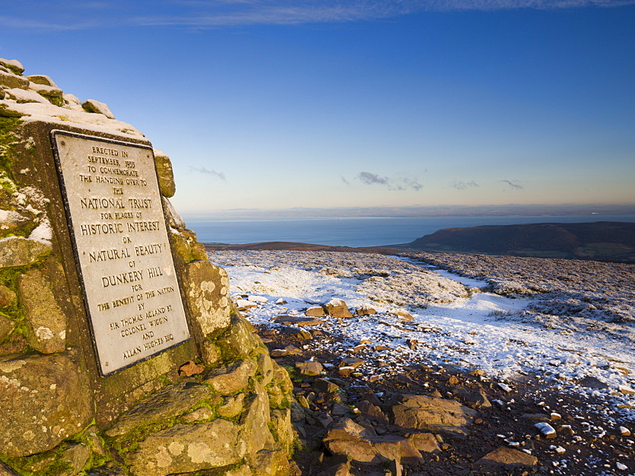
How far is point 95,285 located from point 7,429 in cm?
125

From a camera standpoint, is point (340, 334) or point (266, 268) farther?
point (266, 268)

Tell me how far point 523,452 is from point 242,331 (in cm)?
432

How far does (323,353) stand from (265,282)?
8281 mm

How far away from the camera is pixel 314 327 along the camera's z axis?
1066 centimetres

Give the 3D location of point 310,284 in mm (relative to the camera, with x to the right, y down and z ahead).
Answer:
(-389, 2420, 18734)

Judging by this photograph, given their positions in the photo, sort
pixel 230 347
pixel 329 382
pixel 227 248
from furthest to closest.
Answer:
pixel 227 248 → pixel 329 382 → pixel 230 347

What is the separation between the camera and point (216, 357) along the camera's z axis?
4.39m

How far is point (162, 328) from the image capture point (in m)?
3.91

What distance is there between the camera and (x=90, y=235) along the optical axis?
134 inches

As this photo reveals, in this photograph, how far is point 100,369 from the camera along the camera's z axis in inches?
128

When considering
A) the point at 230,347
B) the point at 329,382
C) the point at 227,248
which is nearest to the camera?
the point at 230,347

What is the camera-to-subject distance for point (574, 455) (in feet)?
17.4

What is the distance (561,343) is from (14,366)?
42.3 ft

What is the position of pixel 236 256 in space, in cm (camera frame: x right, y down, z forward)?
(-637, 147, 2776)

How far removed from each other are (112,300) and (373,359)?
21.5ft

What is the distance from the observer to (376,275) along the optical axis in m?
21.4

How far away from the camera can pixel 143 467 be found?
3214 millimetres

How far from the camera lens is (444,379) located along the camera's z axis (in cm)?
770

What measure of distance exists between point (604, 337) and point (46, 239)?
1454 cm

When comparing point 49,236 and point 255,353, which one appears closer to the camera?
point 49,236

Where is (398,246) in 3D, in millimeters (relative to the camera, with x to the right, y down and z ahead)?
(17974, 1962, 80193)

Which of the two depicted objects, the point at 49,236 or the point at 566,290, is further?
the point at 566,290
